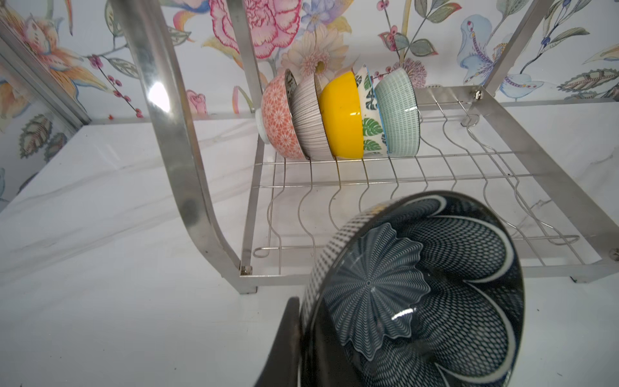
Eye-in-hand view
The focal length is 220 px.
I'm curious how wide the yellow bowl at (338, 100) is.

4 centimeters

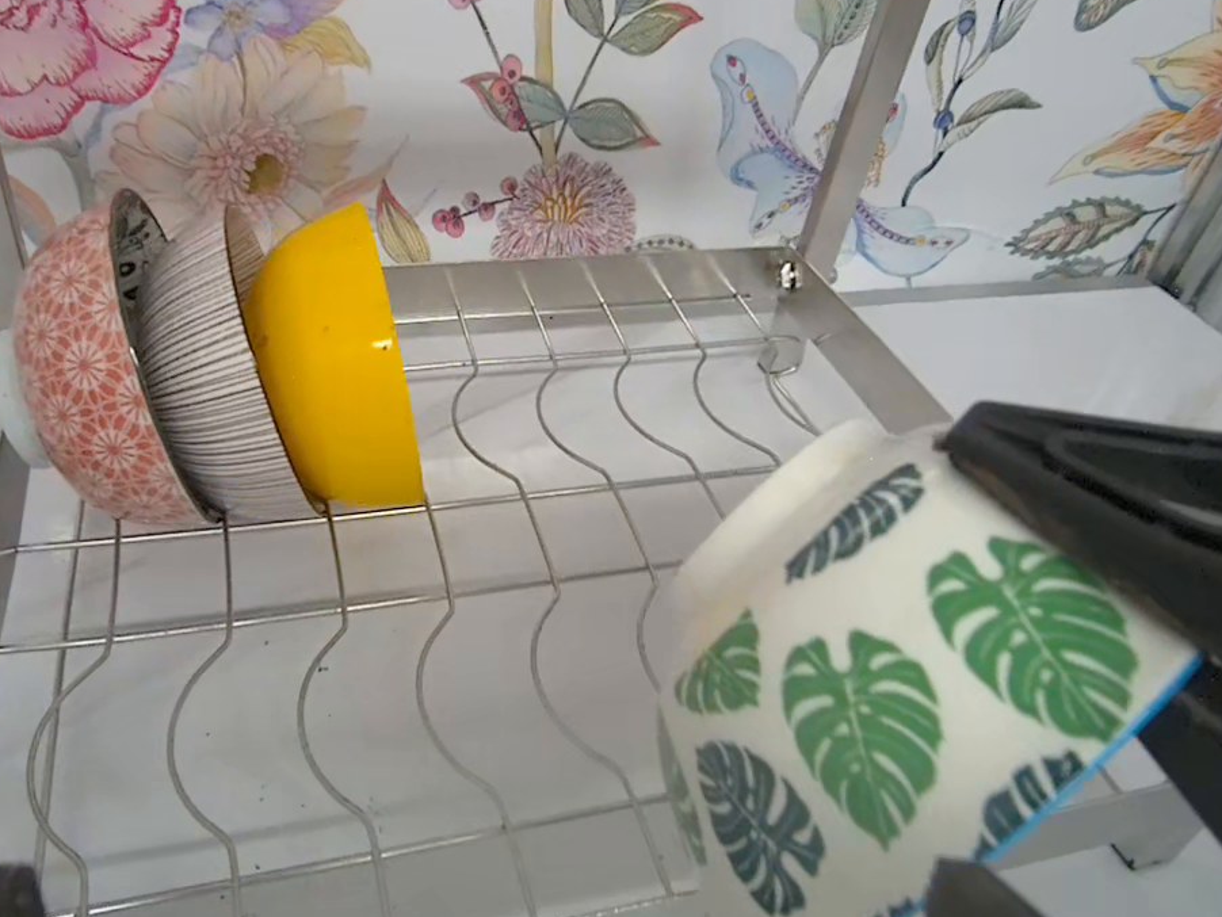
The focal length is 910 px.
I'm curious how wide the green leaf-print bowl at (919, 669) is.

7 centimeters

